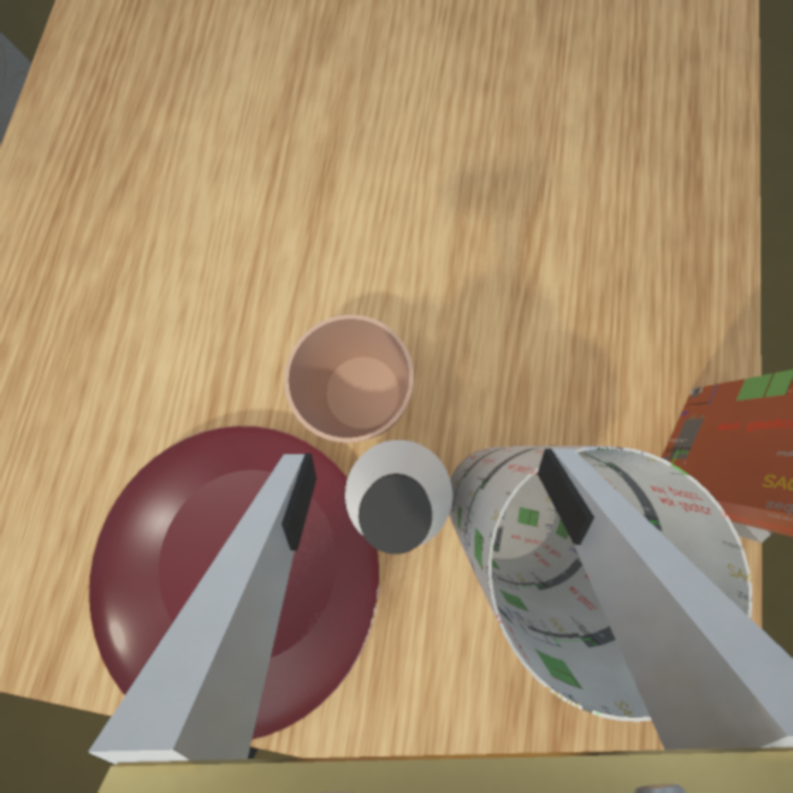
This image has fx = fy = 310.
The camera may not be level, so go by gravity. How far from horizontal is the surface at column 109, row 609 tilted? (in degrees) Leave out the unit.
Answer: 34
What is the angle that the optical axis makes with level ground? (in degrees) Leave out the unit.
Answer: 81
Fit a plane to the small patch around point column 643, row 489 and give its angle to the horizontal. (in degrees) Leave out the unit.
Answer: 89
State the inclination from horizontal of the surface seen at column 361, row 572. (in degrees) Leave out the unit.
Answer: 30
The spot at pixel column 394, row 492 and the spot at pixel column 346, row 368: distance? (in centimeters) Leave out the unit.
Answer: 19.5
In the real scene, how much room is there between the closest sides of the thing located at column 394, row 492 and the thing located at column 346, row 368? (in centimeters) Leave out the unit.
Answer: 0.7
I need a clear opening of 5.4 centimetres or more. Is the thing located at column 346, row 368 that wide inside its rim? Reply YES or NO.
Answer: YES.
